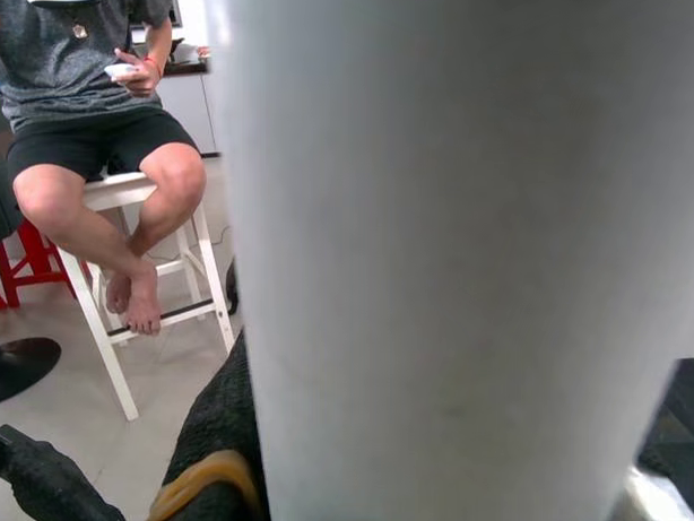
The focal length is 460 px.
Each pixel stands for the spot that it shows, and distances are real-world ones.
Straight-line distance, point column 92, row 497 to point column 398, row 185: 20.5 cm.
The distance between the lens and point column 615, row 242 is 4.1 cm.
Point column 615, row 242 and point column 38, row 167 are 108.0 cm apart.
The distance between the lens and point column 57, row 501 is 17.3 cm.
